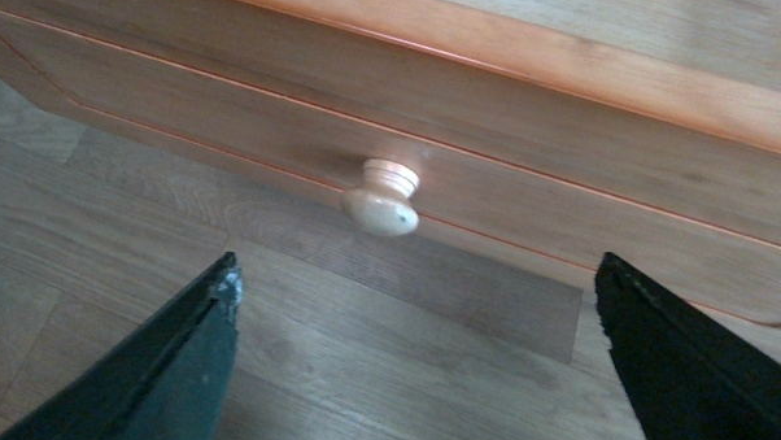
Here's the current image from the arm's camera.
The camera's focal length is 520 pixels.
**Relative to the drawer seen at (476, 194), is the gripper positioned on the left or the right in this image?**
left

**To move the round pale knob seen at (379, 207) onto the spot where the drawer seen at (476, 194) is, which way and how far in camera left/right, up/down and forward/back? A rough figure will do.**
right: 30 mm; up: 3 mm; forward: 6 mm

